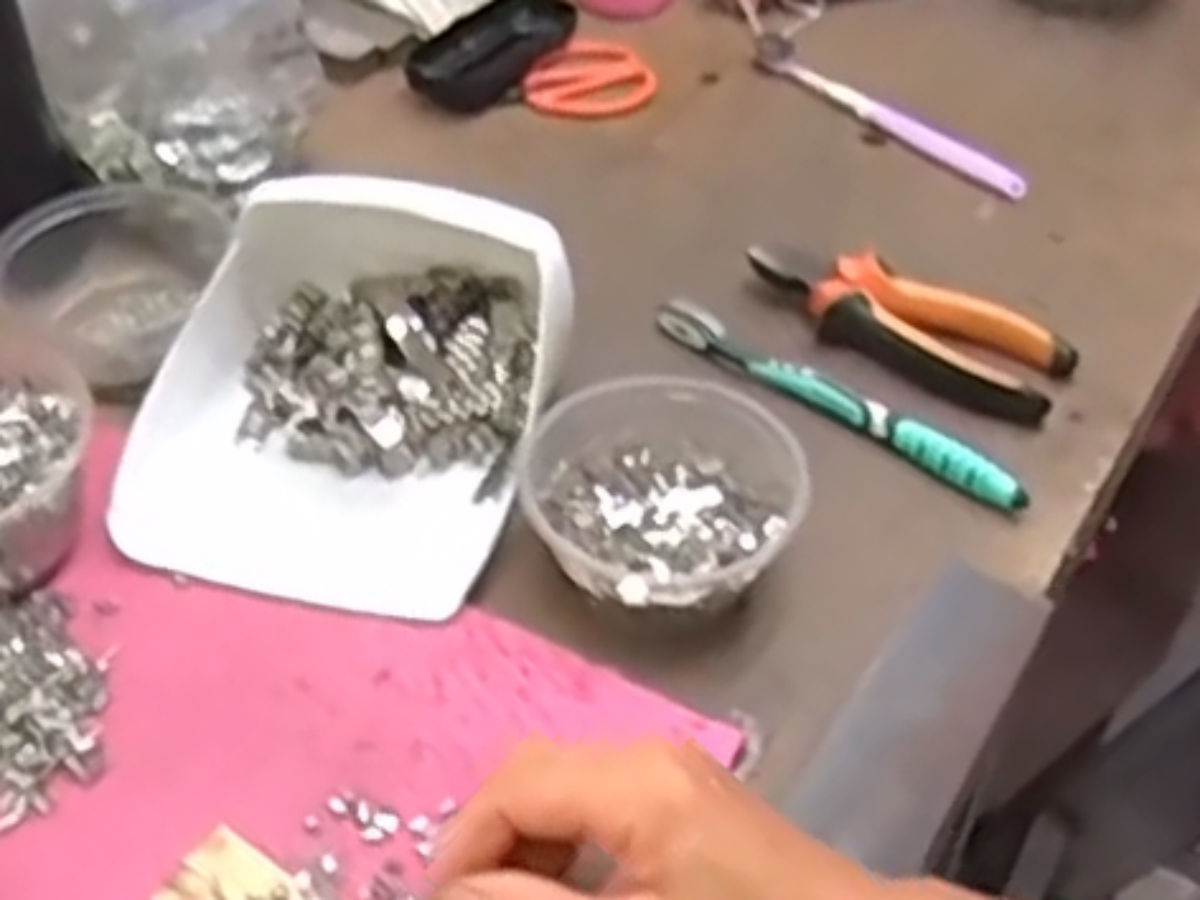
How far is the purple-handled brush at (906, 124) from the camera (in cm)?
83.6
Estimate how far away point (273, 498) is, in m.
0.575
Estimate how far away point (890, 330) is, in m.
0.681
